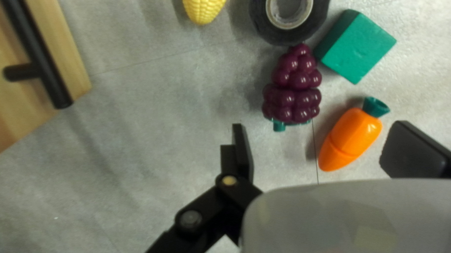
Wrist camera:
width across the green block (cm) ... 4.3
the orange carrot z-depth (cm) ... 21.7
